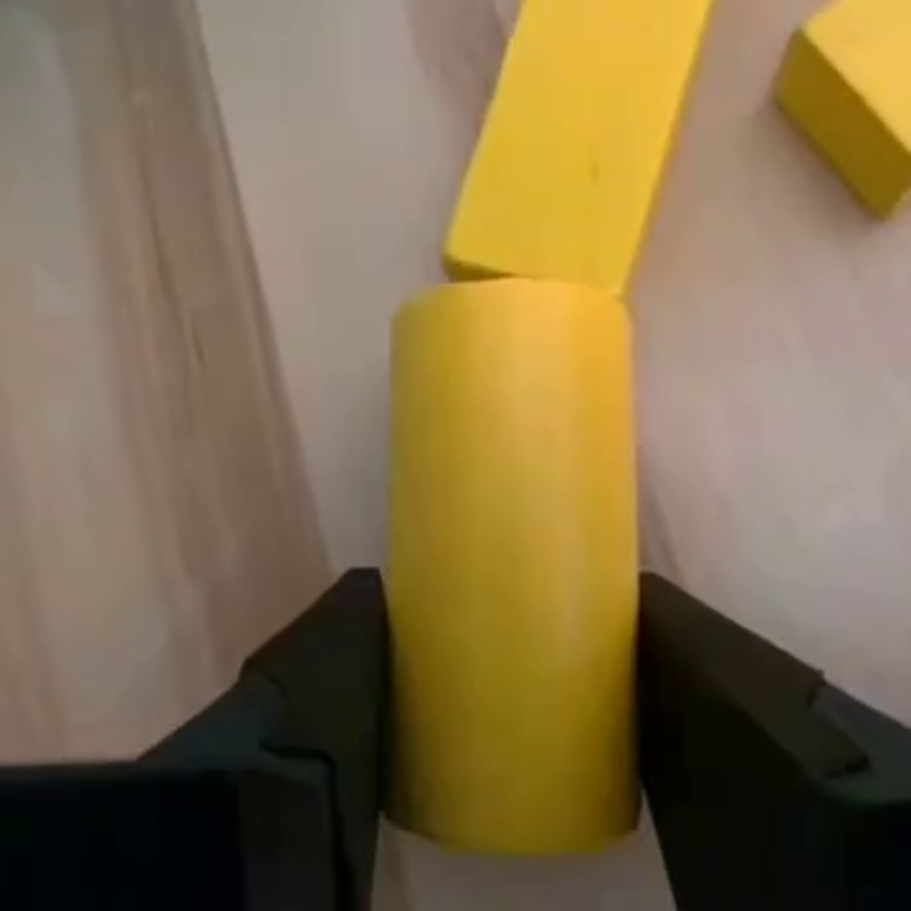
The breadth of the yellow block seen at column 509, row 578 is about 1.1 in.
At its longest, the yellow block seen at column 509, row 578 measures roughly 2.3 in.
